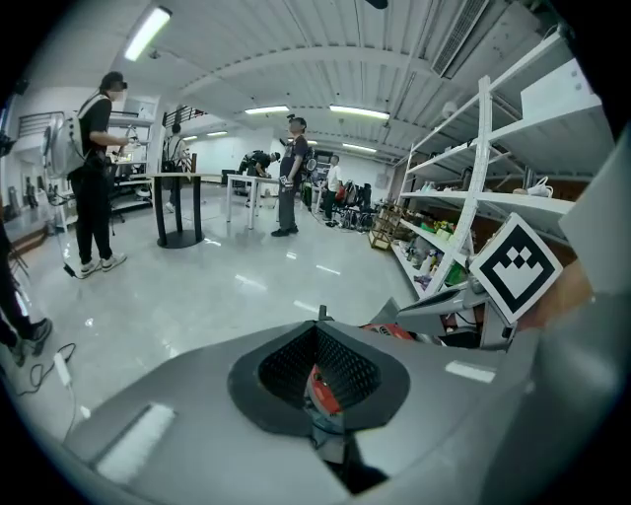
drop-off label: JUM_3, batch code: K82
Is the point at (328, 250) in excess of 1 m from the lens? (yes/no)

Yes

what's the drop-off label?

The drop-off label is JUM_3.

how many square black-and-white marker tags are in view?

There is one marker tag.

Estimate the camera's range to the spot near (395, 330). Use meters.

Approx. 0.37 m

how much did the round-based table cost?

Can't tell its price from a photo.

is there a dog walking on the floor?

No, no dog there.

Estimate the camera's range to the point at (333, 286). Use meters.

Approx. 1.26 m

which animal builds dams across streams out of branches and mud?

Beavers build dams from branches and mud.

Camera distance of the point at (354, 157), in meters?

Approx. 5.07 m

